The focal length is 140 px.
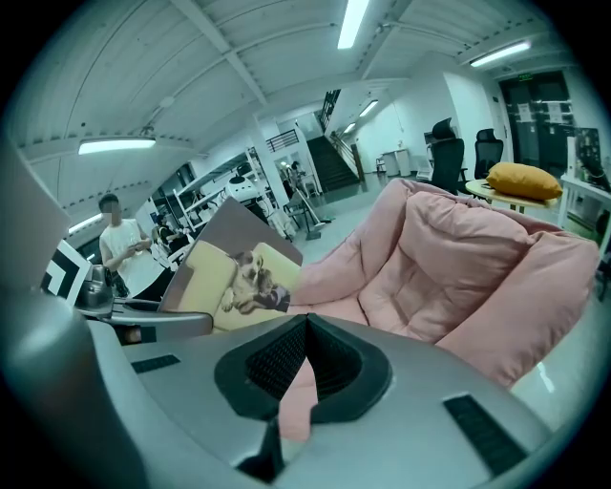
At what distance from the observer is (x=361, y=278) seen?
1.767ft

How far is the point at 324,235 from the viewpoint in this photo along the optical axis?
2346mm

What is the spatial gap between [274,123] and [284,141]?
2.139 ft

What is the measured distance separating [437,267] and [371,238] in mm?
249

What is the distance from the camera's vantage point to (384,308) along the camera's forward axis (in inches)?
16.06

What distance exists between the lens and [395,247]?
438mm

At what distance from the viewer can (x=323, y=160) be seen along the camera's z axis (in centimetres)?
427.4

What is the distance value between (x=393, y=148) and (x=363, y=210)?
235.5 cm

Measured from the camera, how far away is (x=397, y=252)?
0.418m

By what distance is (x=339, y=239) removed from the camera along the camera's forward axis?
6.747ft

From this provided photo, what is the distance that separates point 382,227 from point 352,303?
0.309 metres

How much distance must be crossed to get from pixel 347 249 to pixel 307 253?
148.2 centimetres

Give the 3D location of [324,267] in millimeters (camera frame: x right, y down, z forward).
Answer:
(68, 98, 560)

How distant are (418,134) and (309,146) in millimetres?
3169

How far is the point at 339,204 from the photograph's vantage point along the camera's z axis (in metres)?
3.169

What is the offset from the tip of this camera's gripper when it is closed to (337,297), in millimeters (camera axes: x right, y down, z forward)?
(132, 170, 457)

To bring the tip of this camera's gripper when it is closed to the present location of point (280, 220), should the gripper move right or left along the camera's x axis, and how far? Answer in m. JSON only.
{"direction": "left", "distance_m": 0.377}

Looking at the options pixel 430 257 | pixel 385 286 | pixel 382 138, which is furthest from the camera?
pixel 382 138

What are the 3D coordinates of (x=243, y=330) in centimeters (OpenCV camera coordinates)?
(-3.8, 5.3, 7.5)

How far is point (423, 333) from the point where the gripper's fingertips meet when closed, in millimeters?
344

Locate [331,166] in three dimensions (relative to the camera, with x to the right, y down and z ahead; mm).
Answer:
(798, -2459, 4290)

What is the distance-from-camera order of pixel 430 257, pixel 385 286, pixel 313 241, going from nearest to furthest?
pixel 430 257
pixel 385 286
pixel 313 241

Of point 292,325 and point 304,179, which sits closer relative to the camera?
point 292,325

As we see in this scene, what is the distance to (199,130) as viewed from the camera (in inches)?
83.17

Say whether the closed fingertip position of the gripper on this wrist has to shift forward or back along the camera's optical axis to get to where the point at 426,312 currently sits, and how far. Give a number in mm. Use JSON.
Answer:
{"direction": "forward", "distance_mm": 160}

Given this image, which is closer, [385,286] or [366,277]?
[385,286]

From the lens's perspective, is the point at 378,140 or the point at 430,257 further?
the point at 378,140
